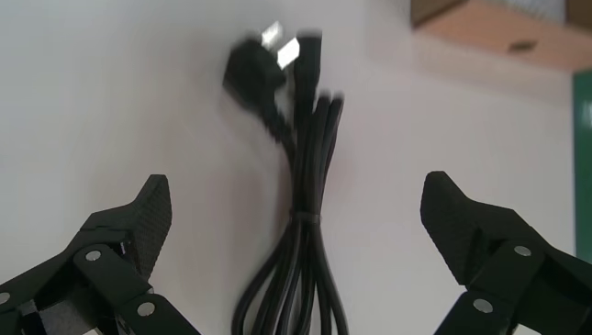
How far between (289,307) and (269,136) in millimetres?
95

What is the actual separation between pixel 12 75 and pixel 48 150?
1.45 inches

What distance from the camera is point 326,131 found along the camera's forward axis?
0.688 feet

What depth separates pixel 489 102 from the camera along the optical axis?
32.7cm

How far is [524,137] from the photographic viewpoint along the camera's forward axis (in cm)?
34.5

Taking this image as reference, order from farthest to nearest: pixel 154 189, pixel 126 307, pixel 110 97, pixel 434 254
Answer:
pixel 434 254, pixel 110 97, pixel 154 189, pixel 126 307

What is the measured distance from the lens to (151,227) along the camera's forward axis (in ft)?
0.41

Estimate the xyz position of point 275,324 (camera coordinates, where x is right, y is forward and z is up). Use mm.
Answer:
(-10, 202, -79)

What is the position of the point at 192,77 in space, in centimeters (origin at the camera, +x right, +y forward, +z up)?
(-5.6, 21.2, 4.8)

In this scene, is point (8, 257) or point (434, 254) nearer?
point (8, 257)

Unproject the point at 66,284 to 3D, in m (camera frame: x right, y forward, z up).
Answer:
(-0.056, 0.095, -0.029)

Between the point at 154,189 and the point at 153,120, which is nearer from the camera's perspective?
the point at 154,189

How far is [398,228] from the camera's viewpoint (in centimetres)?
27.6

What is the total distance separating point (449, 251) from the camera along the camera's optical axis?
0.13m

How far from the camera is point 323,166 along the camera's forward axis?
0.689ft

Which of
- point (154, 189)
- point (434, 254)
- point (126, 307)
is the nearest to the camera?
point (126, 307)

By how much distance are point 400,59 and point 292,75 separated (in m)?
0.10

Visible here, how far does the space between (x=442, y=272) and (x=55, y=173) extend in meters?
0.26

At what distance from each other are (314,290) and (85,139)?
0.449 ft

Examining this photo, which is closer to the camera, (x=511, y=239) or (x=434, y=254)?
(x=511, y=239)

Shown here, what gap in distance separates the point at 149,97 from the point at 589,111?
380 millimetres

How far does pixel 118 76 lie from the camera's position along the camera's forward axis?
194 mm

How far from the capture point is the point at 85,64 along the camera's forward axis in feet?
0.61
